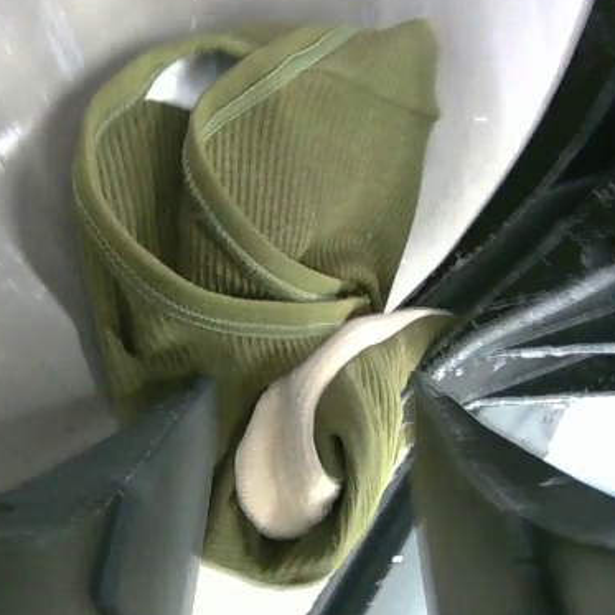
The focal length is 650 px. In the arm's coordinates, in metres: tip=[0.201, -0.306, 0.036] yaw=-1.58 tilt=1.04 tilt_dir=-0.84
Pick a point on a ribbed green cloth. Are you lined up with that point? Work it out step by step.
Ribbed green cloth: pixel (246, 221)
Where the gripper would land, going straight down: (307, 389)
Error right in the picture ~ -0.012 m
Error up in the picture ~ 0.039 m
Picture right, in the arm's axes = (cos(yaw), sin(yaw)) = (cos(-1.58), sin(-1.58)) = (-0.009, -1.000)
Picture up, in the arm's axes = (-sin(yaw), cos(yaw)) = (1.000, -0.009)
Move = error right * picture right + error up * picture up = -0.012 * (-0.009, -1.000) + 0.039 * (1.000, -0.009) = (0.039, 0.012) m
Goal = tip + move = (0.201, -0.306) + (0.039, 0.012) = (0.240, -0.294) m
Distance to move = sqrt(0.039**2 + 0.012**2) = 0.041 m
Lined up (within 0.02 m)? 0.041 >= 0.02, so no
